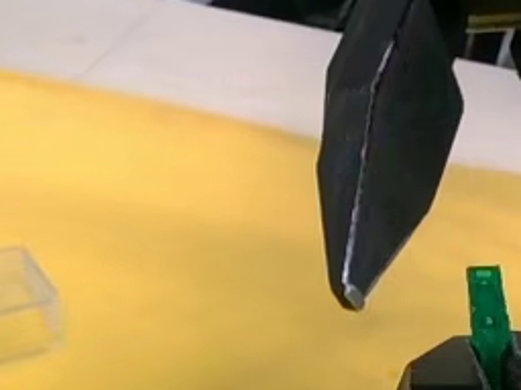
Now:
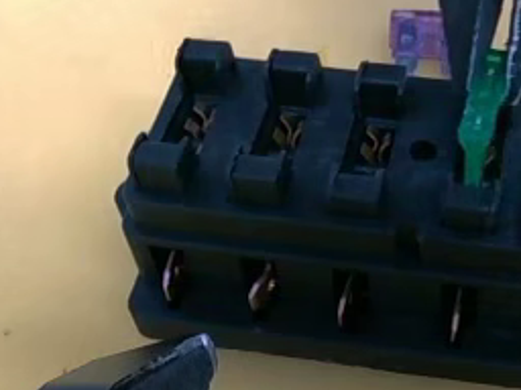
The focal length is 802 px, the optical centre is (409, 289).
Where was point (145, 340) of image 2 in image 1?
out of view
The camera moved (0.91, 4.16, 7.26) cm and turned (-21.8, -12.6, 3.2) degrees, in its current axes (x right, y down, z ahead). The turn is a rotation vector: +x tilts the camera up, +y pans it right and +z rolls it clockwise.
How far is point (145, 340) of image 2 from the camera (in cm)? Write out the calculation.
In image 1: out of view, so can't triangulate
Depth ≈ 15.2 cm
